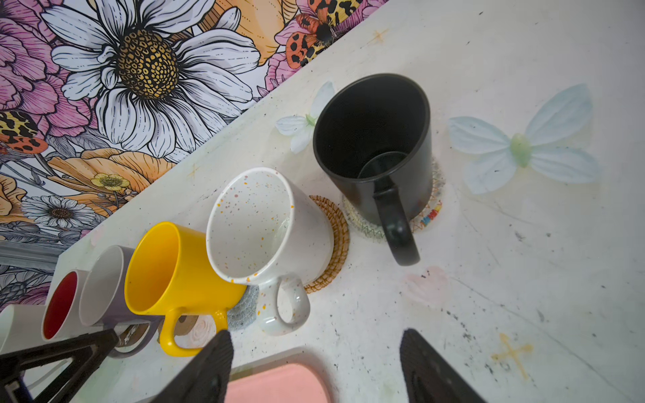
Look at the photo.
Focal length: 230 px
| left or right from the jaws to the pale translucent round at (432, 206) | right |
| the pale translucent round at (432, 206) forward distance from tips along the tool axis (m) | 0.13 |
